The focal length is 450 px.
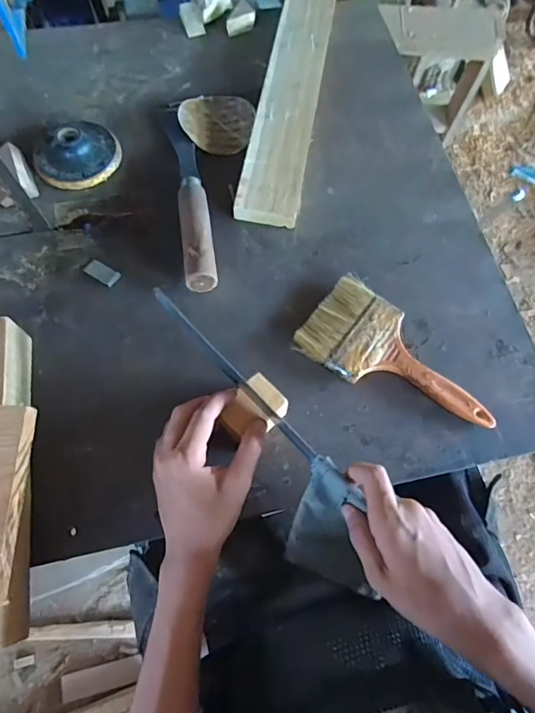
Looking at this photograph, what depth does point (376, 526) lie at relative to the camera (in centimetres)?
29.3

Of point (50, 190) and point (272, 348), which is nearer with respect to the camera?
point (272, 348)

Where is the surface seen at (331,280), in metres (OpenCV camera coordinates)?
(0.065, -0.077, 0.454)

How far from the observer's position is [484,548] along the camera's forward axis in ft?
1.223

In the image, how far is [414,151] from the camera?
523mm

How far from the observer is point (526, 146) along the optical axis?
1592 mm

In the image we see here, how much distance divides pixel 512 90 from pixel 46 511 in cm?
197.2

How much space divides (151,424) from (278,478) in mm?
126

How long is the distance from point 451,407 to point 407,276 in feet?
0.473

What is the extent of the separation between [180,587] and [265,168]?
16.01 inches

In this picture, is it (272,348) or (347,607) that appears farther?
(272,348)

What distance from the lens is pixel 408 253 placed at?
472 millimetres

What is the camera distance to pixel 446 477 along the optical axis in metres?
0.402

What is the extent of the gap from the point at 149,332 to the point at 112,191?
0.178 meters

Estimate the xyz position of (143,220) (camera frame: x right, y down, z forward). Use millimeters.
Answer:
(-134, -147, 483)

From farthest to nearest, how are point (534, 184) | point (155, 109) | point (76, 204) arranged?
point (534, 184) > point (155, 109) > point (76, 204)

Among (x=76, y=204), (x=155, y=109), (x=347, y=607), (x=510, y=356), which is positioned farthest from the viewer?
(x=155, y=109)

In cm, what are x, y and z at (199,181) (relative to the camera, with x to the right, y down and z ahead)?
(-7.2, -18.8, 47.8)

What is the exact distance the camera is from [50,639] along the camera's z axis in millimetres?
979

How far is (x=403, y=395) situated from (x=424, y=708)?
233 mm

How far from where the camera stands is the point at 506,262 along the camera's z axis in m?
1.417

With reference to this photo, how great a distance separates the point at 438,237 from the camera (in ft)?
1.571

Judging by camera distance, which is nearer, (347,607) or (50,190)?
(347,607)
